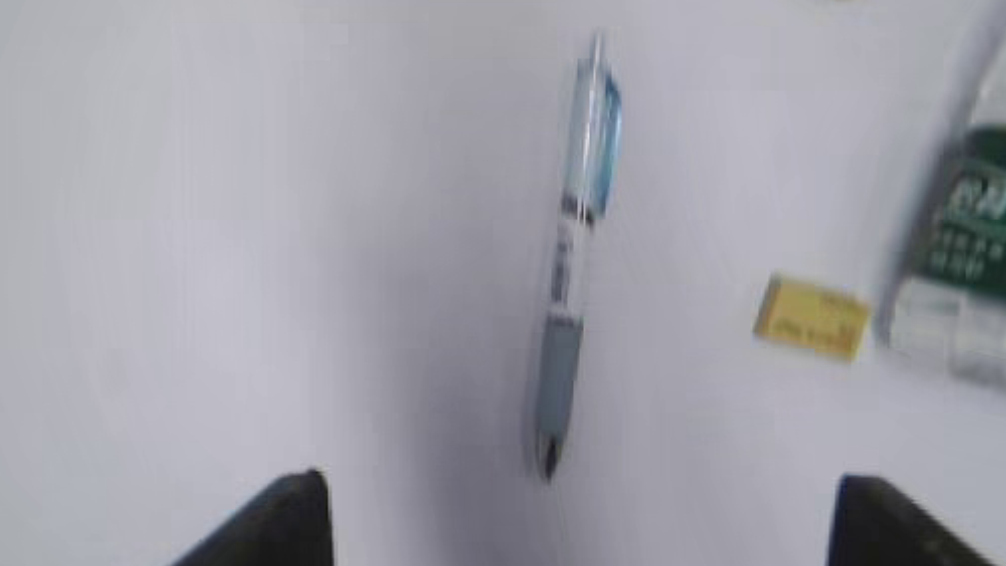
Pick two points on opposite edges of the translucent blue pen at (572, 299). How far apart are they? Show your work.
True size ≈ 13.6 cm
Endpoints: (549, 478), (605, 57)
Size in the image = √((605 − 549)² + (478 − 57)²) = 425 px
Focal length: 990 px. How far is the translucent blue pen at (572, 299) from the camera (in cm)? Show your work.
Distance from the camera = focal length × true size ÷ size in the image = 990 × 13.6 ÷ 425 = 31.7 cm
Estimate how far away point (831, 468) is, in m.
0.344
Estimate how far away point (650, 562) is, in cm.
33.7
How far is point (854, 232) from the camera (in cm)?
33.4
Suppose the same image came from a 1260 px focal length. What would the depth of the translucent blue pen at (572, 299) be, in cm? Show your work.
Distance from the camera = focal length × true size ÷ size in the image = 1260 × 13.6 ÷ 425 = 40.3 cm
